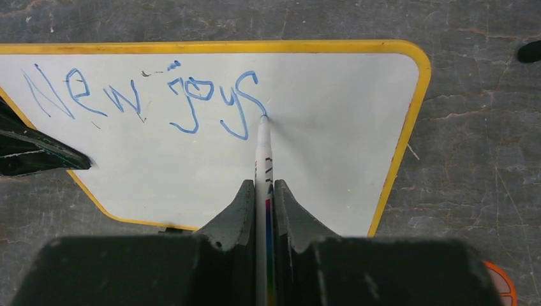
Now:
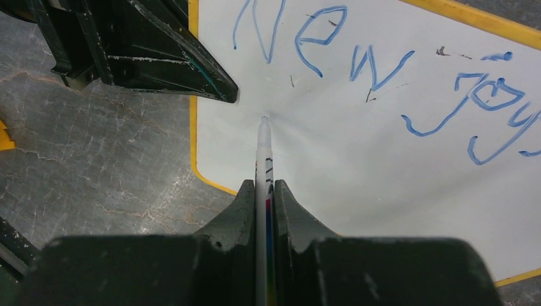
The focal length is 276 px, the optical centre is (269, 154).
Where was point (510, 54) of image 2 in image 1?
[177, 61]
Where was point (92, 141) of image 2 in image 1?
[44, 216]
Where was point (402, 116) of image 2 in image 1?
[170, 123]
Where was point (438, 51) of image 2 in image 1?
[143, 75]
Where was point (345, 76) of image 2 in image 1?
[117, 110]
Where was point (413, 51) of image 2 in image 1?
[132, 80]
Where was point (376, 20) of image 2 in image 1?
[96, 69]
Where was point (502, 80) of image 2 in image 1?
[191, 78]
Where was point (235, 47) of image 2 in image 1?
[49, 115]
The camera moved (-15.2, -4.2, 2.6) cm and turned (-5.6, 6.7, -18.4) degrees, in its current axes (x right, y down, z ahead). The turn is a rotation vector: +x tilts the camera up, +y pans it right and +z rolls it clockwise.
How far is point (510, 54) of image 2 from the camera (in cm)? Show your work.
In image 1: (177, 61)
Lens distortion: small
Without the rotation = (177, 61) rotated by (5.6, -6.7, 18.4) degrees = (177, -7)
Parallax in x = 177 - 510 = -333 px
Pixels from centre = 177 - 269 = -92 px
Depth = (focal length * move right - pixels from centre * move ahead) / parallax = (276 * (-15.2) - (-92) * 2.6) / (-333) = (-4195.2 - (-239.2)) / (-333) = -3956 / (-333) = 11.9 cm
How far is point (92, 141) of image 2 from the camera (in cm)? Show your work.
In image 1: (44, 216)
Lens distortion: small
Without the rotation = (44, 216) rotated by (5.6, -6.7, 18.4) degrees = (-19, 107)
Parallax in x = -19 - 92 = -111 px
Pixels from centre = -19 - 269 = -288 px
Depth = (focal length * move right - pixels from centre * move ahead) / parallax = (276 * (-15.2) - (-288) * 2.6) / (-111) = (-4195.2 - (-748.8)) / (-111) = -3446.4 / (-111) = 31.0 cm
